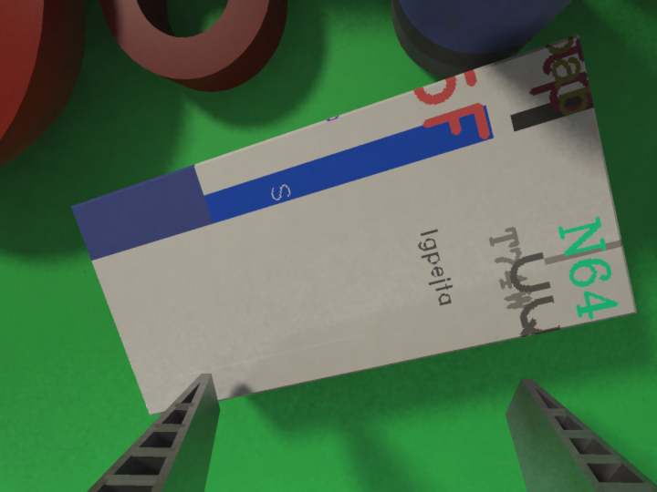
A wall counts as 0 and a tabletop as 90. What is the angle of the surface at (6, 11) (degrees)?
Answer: 90
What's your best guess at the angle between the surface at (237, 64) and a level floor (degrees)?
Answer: 89
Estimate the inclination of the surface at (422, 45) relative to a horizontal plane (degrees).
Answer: 90
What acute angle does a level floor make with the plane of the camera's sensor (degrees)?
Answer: 13
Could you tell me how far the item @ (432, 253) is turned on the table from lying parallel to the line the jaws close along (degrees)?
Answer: 18
